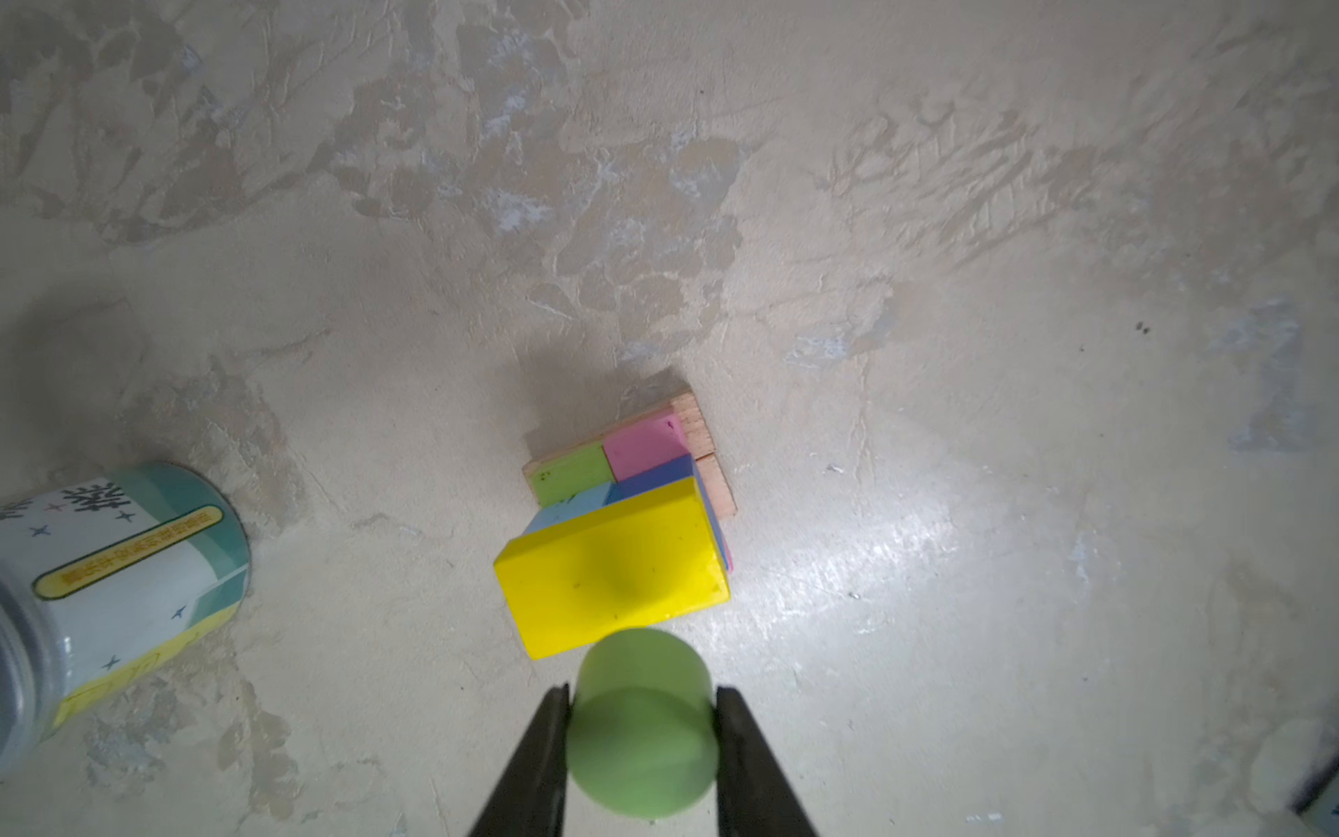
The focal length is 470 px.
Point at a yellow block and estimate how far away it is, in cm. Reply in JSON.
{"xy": [621, 568], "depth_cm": 12.7}
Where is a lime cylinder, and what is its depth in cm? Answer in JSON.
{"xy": [644, 754], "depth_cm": 8.4}
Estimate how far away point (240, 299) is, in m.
0.204
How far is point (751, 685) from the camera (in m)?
0.211
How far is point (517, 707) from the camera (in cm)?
22.2
